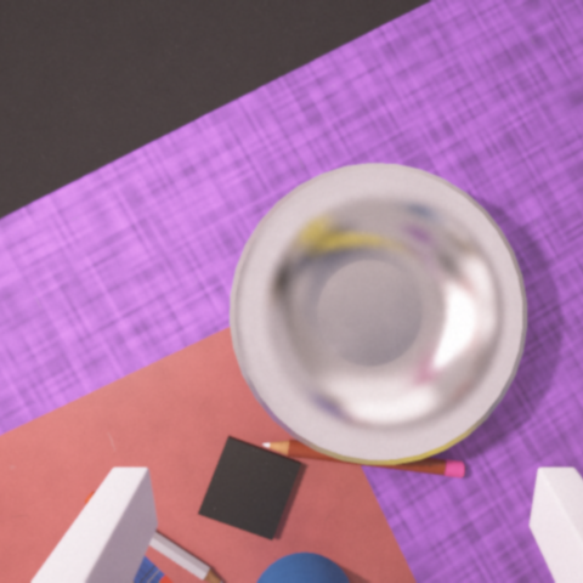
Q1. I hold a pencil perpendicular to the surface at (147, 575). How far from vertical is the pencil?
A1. about 9°

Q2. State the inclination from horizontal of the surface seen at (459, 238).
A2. about 48°

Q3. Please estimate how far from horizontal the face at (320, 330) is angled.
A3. about 3°

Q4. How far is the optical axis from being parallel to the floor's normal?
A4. about 4°

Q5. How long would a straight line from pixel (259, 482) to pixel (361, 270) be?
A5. about 156mm

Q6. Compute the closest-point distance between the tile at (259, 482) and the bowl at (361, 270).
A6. about 35mm

